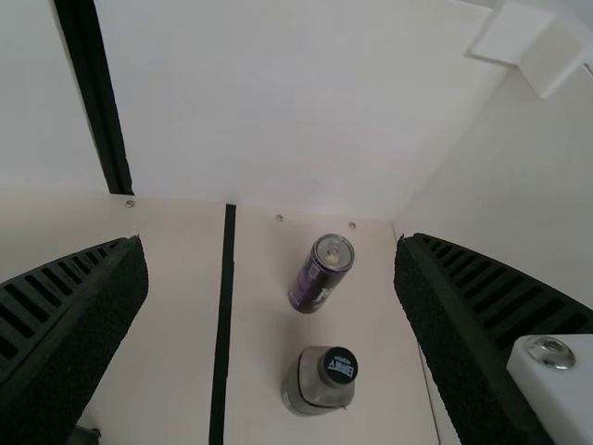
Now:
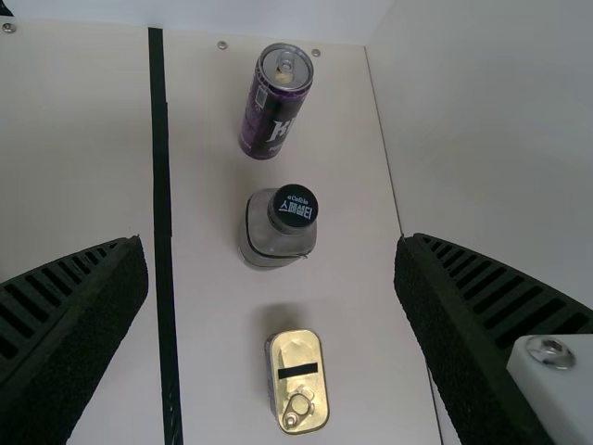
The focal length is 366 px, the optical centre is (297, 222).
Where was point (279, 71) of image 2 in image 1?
[329, 254]
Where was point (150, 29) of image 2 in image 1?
[227, 205]
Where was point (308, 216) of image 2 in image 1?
[350, 374]
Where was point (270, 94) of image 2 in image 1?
[321, 270]
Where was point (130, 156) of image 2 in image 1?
[202, 305]
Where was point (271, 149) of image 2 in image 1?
[315, 306]
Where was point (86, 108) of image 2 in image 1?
[174, 265]
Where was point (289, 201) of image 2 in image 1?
[336, 361]
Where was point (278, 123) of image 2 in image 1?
[324, 290]
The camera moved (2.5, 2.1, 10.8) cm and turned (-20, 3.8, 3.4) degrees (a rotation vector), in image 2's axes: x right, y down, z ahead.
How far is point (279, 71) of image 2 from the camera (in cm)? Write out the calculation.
In image 1: (329, 254)
Lens distortion: small
Corrected for the turn = (329, 254) rotated by (20, -3.8, -3.4) degrees = (303, 123)
Disparity in y = 123 − 71 = 52 px
Pixels from centre = 123 − 222 = -99 px
Depth = (focal length × move down − pixels from centre × move ahead) / disparity = (366 × 2.1 − (-99) × 10.8) / 52 = (768.6 − (-1069.2)) / 52 = 1837.8 / 52 = 35.3 cm
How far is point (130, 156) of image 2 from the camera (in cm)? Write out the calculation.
In image 1: (202, 305)
Lens distortion: small
Corrected for the turn = (202, 305) rotated by (20, -3.8, -3.4) degrees = (179, 182)
Disparity in x = 179 − 130 = 49 px
Pixels from centre = 179 − 297 = -118 px
Depth = (focal length × move right − pixels from centre × move ahead) / disparity = (366 × 2.5 − (-118) × 10.8) / 49 = (915 − (-1274.4)) / 49 = 2189.4 / 49 = 44.7 cm
